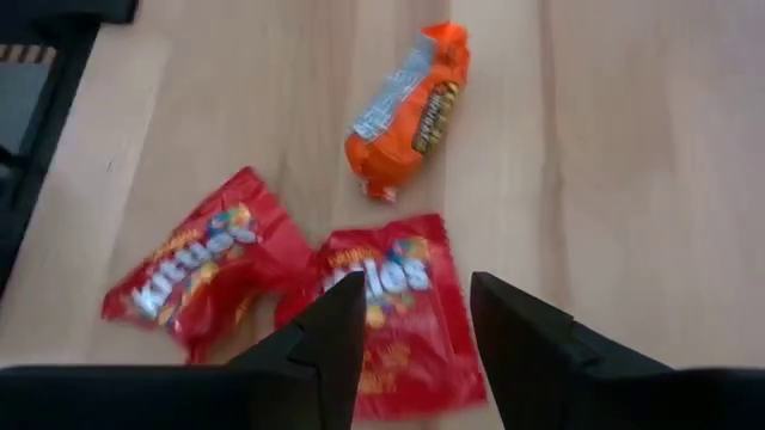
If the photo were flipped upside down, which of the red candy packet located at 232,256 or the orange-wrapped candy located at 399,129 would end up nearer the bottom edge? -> The orange-wrapped candy
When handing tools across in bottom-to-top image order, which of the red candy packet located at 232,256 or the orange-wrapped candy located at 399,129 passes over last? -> The orange-wrapped candy
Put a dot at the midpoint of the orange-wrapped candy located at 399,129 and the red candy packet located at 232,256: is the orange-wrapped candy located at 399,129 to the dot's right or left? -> Right
